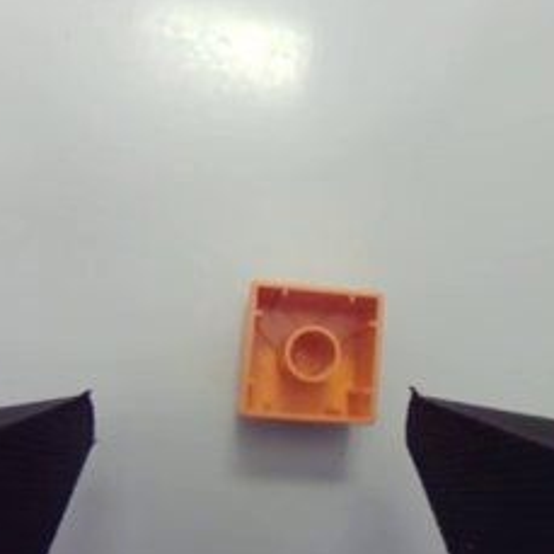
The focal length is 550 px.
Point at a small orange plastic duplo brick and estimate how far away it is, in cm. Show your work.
Pixel: (310, 327)
Edges: (246, 348), (378, 360)
Apparent span = √((378 − 246)² + (360 − 348)²) = 133 px
Actual span ≈ 3.3 cm
Depth = focal length × actual span / apparent span = 550 × 3.3 / 133 = 13.6 cm
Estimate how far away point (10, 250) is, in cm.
14.8
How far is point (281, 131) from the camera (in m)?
0.160
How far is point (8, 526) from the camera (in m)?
0.072
